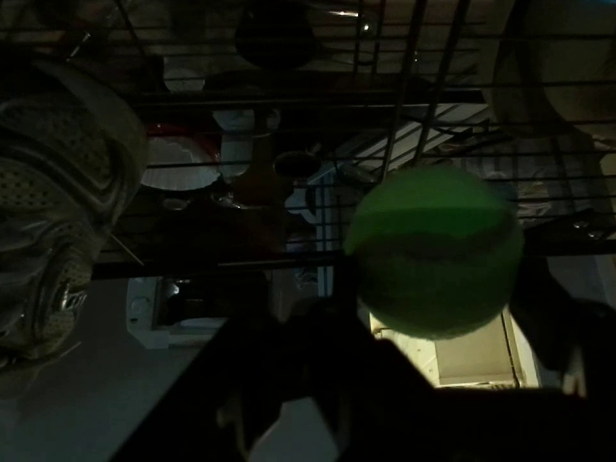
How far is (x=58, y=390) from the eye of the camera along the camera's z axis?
258.5cm

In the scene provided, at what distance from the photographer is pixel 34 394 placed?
256.4 cm

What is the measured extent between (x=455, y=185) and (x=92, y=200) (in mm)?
138

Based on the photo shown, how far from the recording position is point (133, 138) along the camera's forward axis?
7.63 inches

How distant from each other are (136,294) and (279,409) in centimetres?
113.3

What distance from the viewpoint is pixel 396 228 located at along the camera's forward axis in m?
0.156

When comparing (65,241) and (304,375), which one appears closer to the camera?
(304,375)

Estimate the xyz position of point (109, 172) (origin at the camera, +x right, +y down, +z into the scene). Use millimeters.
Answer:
(-75, -22, 187)

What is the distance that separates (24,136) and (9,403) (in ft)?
9.143

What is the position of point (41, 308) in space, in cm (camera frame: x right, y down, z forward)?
(-12.7, 3.7, 23.7)

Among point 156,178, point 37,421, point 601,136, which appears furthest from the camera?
point 37,421

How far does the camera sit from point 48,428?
2490 mm

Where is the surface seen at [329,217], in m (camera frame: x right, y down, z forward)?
(0.036, -0.023, 0.773)

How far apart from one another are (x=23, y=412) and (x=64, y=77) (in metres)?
2.889

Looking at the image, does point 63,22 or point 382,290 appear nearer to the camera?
point 382,290

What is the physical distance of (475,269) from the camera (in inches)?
5.86

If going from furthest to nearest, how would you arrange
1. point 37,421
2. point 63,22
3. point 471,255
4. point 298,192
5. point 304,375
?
1. point 37,421
2. point 298,192
3. point 63,22
4. point 471,255
5. point 304,375

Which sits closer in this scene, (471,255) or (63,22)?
(471,255)

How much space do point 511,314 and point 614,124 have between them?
26.9 centimetres

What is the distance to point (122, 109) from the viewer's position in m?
0.182

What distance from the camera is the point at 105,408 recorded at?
8.366 feet

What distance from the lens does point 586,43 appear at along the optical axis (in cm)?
28.9

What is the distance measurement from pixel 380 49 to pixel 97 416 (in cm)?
257.3
